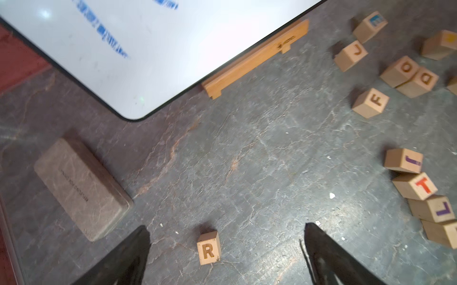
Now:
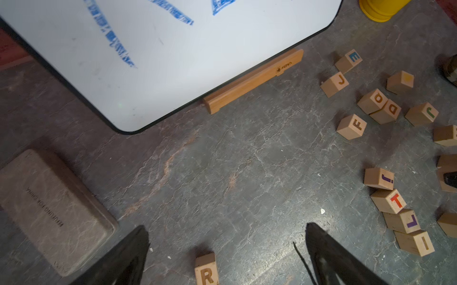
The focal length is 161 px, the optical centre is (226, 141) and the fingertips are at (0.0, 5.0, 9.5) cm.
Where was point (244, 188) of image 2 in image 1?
[246, 171]
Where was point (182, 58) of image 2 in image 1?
[172, 44]
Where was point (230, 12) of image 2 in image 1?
out of view
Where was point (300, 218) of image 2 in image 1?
[306, 202]
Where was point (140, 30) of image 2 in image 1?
[127, 20]
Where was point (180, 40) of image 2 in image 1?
[167, 26]
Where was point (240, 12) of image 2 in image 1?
out of view
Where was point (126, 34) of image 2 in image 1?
[115, 26]
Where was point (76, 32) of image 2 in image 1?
[71, 30]
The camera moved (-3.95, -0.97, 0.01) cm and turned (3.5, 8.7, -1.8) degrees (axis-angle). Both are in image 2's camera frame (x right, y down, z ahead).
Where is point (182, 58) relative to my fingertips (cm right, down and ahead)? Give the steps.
Match in image 1: (172, 44)
Lens distortion: small
Corrected for the turn = (172, 44) rotated by (-3.5, -8.7, 1.8) degrees = (149, 49)
Shift in x = 149 − 182 = -33 px
Pixels from centre = 149 − 226 = -77 px
Depth = (focal length × move right − pixels from centre × move ahead) / shift = (161 × (-3.95) − (-77) × 0.01) / (-33) = (-635.95 − (-0.77)) / (-33) = -635.18 / (-33) = 19.2 cm
Right of the camera ≈ -5.3 cm
Down from the camera ≈ -9.4 cm
From the fingertips = (right, down, depth) − fingertips = (-5.3, -9.4, 19.2) − (0.0, 5.0, 9.5) = (-5.3, -14.4, 9.7) cm
Between the fingers? no
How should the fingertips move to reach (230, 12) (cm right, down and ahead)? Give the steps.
Match in image 1: out of view, so can't triangulate
Depth ≈ 18.8 cm
Right of the camera ≈ 0.4 cm
Down from the camera ≈ -14.2 cm
From the fingertips = (right, down, depth) − fingertips = (0.4, -14.2, 18.8) − (0.0, 5.0, 9.5) = (0.4, -19.2, 9.3) cm
Between the fingers? no
